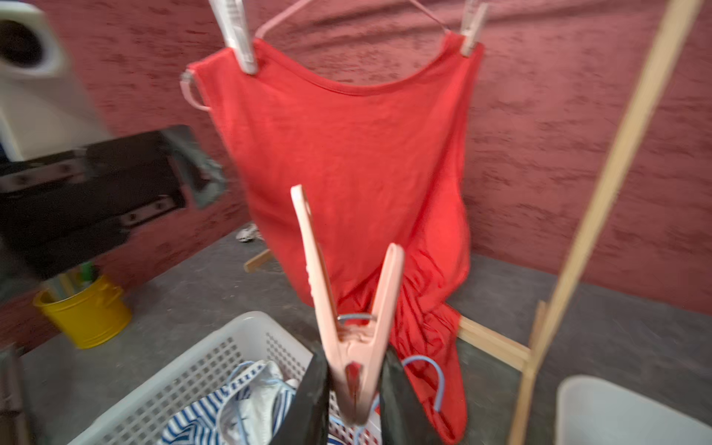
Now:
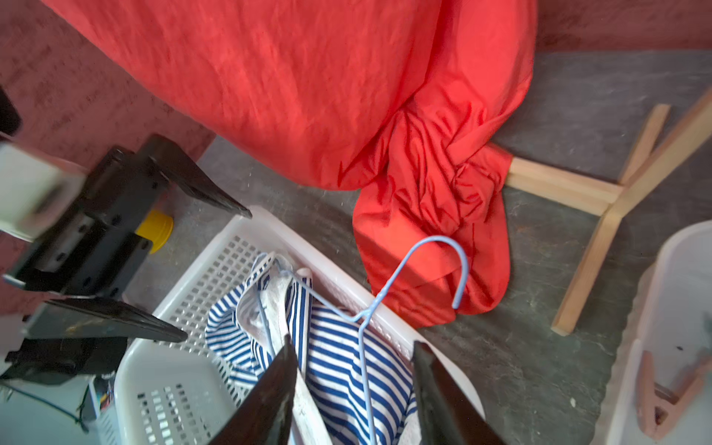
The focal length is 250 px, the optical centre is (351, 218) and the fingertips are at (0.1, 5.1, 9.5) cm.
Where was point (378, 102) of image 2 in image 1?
[375, 256]
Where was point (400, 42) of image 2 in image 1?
[397, 226]
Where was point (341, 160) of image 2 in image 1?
[343, 289]
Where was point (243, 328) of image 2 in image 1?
[222, 437]
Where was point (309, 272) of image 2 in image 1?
[298, 384]
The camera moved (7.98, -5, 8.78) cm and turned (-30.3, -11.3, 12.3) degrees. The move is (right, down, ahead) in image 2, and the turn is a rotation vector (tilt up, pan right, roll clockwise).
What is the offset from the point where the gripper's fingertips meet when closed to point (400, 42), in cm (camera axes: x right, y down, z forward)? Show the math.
Same point in image 1: (397, 226)
Lens distortion: small
Corrected for the turn = (397, 226) rotated by (30.3, 11.3, -12.3) degrees = (447, 59)
Shift in x = 447 - 400 = 47 px
Pixels from centre = 447 - 351 = 96 px
Depth = (focal length * move right - pixels from centre * move ahead) / shift = (250 * 7.98 - 96 * 8.78) / 47 = (1995 - 842.88) / 47 = 1152.12 / 47 = 24.5 cm
Right of the camera ≈ 4.8 cm
Down from the camera ≈ -16.1 cm
From the fingertips = (right, down, depth) - fingertips = (4.8, -16.1, 24.5) - (0.1, 5.1, 9.5) = (4.7, -21.2, 15.0) cm
Between the fingers? no
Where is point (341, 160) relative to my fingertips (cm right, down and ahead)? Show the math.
Same point in image 1: (343, 289)
Lens distortion: small
Corrected for the turn = (343, 289) rotated by (30.3, 11.3, -12.3) degrees = (394, 149)
Shift in x = 394 - 341 = 53 px
Pixels from centre = 394 - 351 = 43 px
Depth = (focal length * move right - pixels from centre * move ahead) / shift = (250 * 7.98 - 43 * 8.78) / 53 = (1995 - 377.54) / 53 = 1617.46 / 53 = 30.5 cm
Right of the camera ≈ -1.2 cm
Down from the camera ≈ -6.6 cm
From the fingertips = (right, down, depth) - fingertips = (-1.2, -6.6, 30.5) - (0.1, 5.1, 9.5) = (-1.3, -11.7, 21.0) cm
Between the fingers? no
